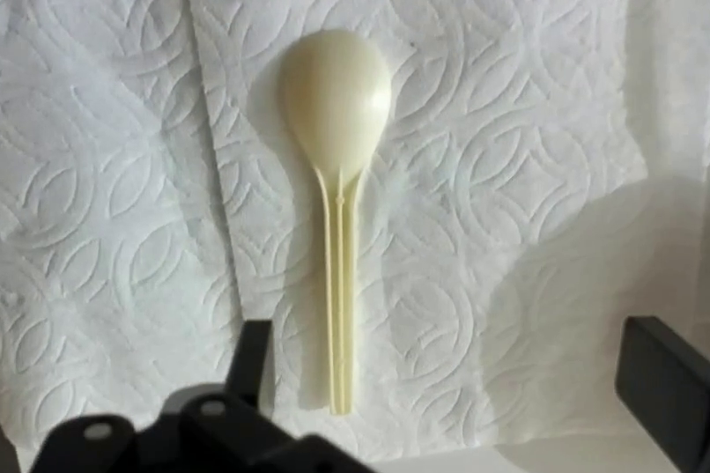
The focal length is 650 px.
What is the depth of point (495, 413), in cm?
27.6
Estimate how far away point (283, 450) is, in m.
0.097
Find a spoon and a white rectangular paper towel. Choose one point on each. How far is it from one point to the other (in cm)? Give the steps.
Spoon: pixel (334, 68), depth ≈ 21.9 cm
White rectangular paper towel: pixel (529, 222), depth ≈ 24.7 cm
Offset across the image ≈ 9.0 cm
Depth offset = 24.7 - 21.9 = 2.8 cm
Straight-line distance = sqrt(offset across the image^2 + depth offset^2) = sqrt(9.0^2 + 2.8^2) = 9.4 cm
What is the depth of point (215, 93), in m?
0.225
